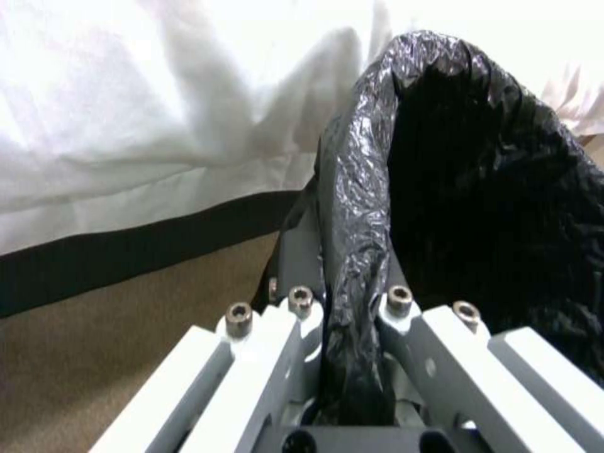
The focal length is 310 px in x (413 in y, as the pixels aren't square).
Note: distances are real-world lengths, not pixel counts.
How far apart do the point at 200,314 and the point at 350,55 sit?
0.448 m

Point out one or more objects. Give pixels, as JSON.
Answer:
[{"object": "crinkled black bag", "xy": [491, 189]}]

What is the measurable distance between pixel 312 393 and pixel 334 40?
0.131m

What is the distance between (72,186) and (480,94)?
19.6 cm

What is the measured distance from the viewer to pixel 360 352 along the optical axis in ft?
0.296

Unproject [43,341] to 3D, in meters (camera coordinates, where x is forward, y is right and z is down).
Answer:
(0.413, -0.349, 0.122)

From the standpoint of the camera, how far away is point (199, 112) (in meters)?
0.142

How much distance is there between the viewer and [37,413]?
1.245 feet

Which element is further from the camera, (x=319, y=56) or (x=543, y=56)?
(x=543, y=56)

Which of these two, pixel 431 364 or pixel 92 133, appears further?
pixel 92 133

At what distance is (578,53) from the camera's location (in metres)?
0.436

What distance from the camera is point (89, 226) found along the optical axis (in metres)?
0.195

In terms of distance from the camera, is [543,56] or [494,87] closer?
[494,87]

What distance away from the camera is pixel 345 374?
0.089 meters

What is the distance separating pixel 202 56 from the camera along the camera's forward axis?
127 mm

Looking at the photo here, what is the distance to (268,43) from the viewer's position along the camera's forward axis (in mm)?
141

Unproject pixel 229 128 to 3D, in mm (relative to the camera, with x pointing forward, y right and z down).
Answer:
(157, -36, -36)

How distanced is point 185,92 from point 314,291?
0.086 meters
